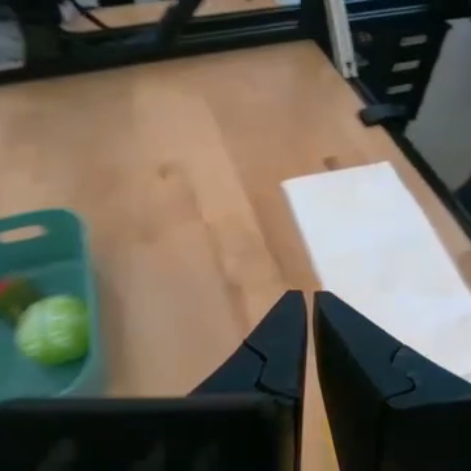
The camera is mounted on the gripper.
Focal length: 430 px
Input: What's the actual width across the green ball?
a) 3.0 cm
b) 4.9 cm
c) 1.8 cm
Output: b
